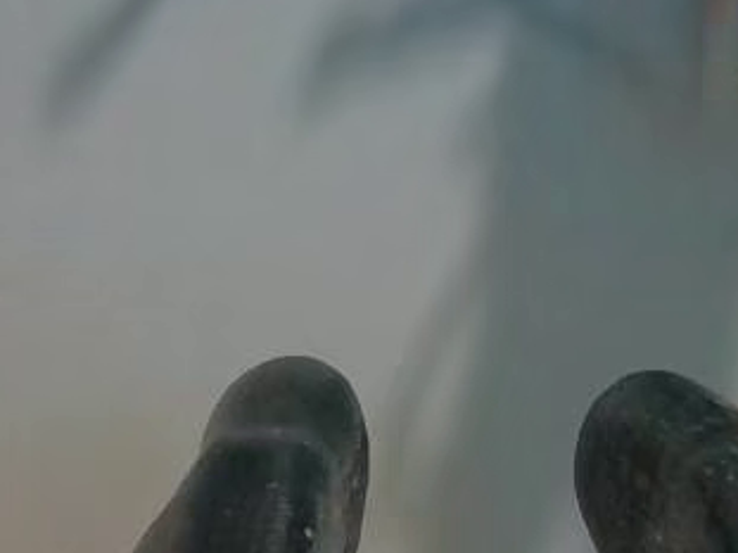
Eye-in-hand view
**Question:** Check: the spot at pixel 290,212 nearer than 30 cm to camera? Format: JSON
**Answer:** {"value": true}

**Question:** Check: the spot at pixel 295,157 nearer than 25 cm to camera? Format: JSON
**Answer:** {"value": true}

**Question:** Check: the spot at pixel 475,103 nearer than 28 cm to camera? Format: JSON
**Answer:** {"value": true}

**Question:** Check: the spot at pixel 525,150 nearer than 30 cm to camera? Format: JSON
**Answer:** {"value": true}

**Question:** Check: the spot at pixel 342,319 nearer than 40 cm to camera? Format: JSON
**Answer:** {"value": true}

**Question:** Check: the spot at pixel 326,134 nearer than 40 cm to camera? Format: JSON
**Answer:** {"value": true}

